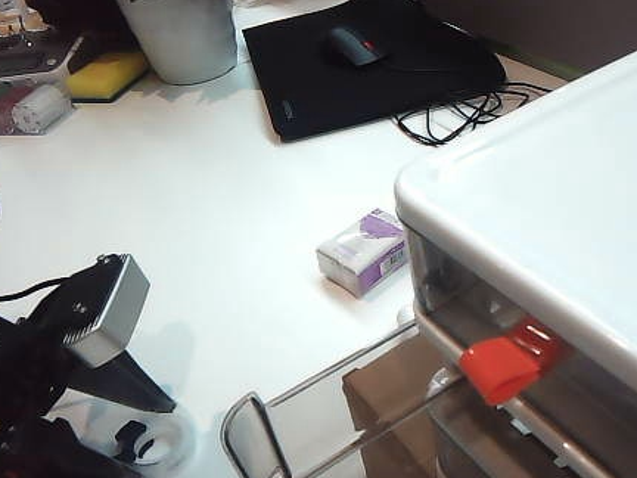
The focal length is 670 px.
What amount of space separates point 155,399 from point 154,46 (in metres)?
0.61

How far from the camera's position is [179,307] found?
0.58 meters

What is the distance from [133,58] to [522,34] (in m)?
0.56

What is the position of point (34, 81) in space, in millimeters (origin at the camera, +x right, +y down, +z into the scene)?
(-387, -214, 986)

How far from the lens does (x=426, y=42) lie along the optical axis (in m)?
0.88

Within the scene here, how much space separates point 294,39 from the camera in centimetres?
97.1

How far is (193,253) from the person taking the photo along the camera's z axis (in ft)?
2.10

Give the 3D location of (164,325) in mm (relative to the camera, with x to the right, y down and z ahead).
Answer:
(-126, 71, 566)

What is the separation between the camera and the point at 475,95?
778 mm

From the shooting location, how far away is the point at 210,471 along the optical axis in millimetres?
438

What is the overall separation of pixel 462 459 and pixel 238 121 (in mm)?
655

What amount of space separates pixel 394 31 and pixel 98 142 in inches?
16.18

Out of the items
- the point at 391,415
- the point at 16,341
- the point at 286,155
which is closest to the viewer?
the point at 391,415

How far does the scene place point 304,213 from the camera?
65.9cm

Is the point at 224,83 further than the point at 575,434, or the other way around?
the point at 224,83

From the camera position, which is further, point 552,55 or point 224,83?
point 224,83

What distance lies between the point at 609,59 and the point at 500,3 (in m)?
0.17

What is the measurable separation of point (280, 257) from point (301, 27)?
50.7cm

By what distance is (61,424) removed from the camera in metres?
0.41

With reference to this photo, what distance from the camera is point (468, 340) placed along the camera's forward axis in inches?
8.39

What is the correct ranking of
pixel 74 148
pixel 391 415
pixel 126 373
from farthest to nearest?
1. pixel 74 148
2. pixel 126 373
3. pixel 391 415

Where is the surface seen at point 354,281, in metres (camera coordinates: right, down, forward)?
(0.029, 0.034, 0.537)

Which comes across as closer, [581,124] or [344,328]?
[581,124]
